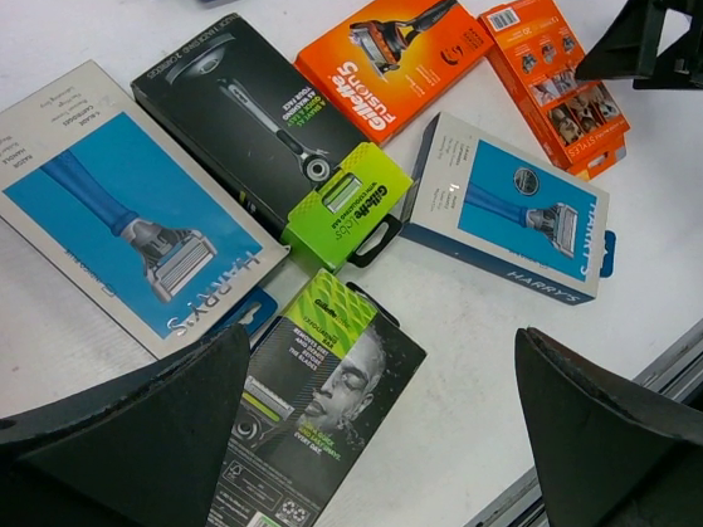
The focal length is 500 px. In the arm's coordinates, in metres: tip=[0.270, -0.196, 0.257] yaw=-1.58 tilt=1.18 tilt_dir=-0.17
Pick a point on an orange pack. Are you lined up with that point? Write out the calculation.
Orange pack: pixel (386, 59)
Spot straight below the gripper: (291, 374)
Offset right in the picture ≈ 0.067 m
Offset up in the picture ≈ 0.275 m
Picture right, in the arm's axes = (cos(yaw), sin(yaw)) = (cos(-1.58), sin(-1.58)) = (-0.009, -1.000)
Picture up, in the arm's axes = (-sin(yaw), cos(yaw)) = (1.000, -0.009)
Move = offset right × picture right + offset up × picture up = 0.067 × (-0.009, -1.000) + 0.275 × (1.000, -0.009) = (0.274, -0.069) m
Goal = tip + move = (0.270, -0.196) + (0.274, -0.069) = (0.544, -0.265) m
Length of the move = √(0.274² + (-0.069)²) = 0.283 m
Lined up (within 0.02 m)? 0.283 ≥ 0.02, so no
